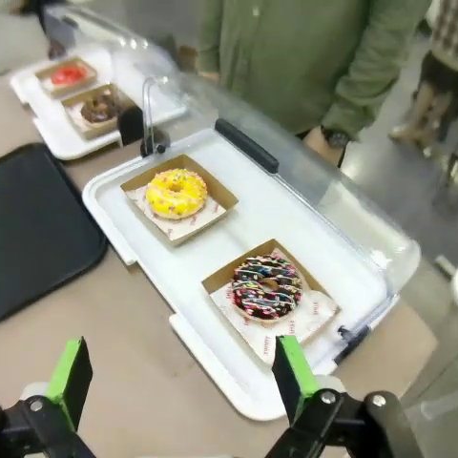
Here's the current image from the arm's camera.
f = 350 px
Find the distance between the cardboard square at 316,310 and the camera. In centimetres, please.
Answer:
39.9 cm
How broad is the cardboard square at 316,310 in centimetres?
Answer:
11.7 cm
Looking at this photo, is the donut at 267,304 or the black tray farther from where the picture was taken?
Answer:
The black tray
